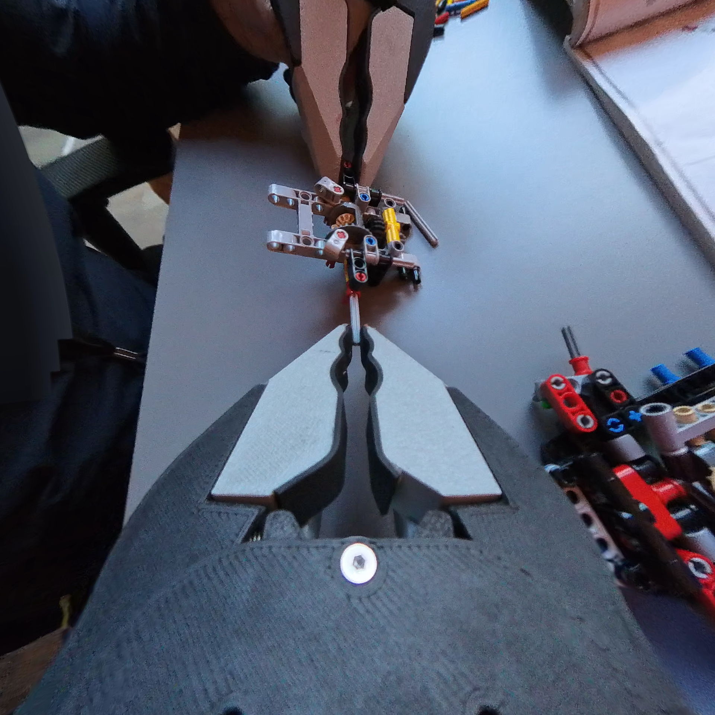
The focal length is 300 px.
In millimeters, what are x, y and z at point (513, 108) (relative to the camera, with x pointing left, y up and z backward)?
(-107, 170, -205)

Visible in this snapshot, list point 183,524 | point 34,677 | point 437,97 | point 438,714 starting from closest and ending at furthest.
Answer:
1. point 438,714
2. point 183,524
3. point 437,97
4. point 34,677

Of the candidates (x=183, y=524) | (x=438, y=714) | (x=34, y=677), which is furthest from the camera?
(x=34, y=677)

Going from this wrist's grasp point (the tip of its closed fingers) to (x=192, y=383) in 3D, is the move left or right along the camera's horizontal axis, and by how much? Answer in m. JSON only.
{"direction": "left", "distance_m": 0.107}

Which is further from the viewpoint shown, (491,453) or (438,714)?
(491,453)

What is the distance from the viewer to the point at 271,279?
0.209 metres

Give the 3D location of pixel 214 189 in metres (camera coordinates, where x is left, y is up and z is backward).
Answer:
(0.125, 0.146, -0.262)

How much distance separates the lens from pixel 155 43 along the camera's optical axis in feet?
0.793

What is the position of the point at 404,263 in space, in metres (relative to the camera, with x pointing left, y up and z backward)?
(-0.026, 0.051, -0.165)

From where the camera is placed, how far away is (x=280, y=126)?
0.881 ft

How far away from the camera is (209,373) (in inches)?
7.68

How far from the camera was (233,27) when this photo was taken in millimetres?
222

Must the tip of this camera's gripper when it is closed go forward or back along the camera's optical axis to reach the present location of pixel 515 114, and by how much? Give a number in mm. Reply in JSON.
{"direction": "forward", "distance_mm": 50}

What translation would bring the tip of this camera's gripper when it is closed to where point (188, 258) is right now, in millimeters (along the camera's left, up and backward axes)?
(134, 65, -86)

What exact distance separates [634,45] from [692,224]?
0.462 ft

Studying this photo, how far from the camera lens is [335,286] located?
19.4 centimetres

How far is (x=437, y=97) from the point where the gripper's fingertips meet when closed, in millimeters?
208

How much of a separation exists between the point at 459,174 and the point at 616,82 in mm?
105

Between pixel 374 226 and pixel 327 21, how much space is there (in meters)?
0.099

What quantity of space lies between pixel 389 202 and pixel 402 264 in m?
0.044

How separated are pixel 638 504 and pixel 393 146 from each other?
248 millimetres

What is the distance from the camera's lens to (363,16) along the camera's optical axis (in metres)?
0.169

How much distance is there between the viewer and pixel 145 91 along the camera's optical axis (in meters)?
0.270

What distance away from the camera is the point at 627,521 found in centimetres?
9.2

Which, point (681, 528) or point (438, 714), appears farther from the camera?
point (681, 528)

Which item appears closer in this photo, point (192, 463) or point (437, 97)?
point (192, 463)

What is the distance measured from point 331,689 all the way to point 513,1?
41.0 centimetres
